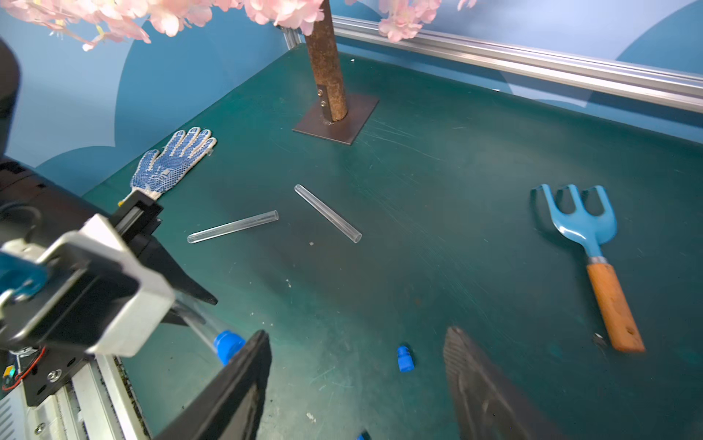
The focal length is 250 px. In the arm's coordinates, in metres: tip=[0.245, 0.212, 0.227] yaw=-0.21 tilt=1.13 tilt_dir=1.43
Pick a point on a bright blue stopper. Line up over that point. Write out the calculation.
Bright blue stopper: pixel (228, 336)
Where the gripper would land: (381, 388)
Gap right in the picture ≈ -0.090 m
Gap up in the picture ≈ 0.016 m
Picture right, in the arm's axes = (cos(yaw), sin(yaw)) = (cos(-0.21), sin(-0.21)) = (0.978, -0.208)
Picture up, in the arm's axes = (-sin(yaw), cos(yaw)) = (0.208, 0.978)
Move = gap right · picture right + gap up · picture up = -0.090 · (0.978, -0.208) + 0.016 · (0.208, 0.978) = (-0.085, 0.034) m
New position = tip + move = (0.245, 0.212) + (-0.085, 0.034) = (0.160, 0.246) m
Distance to move = √((-0.085)² + 0.034²) = 0.092 m
Lined up before the move (within 0.02 m)? 0.092 ≥ 0.02, so no
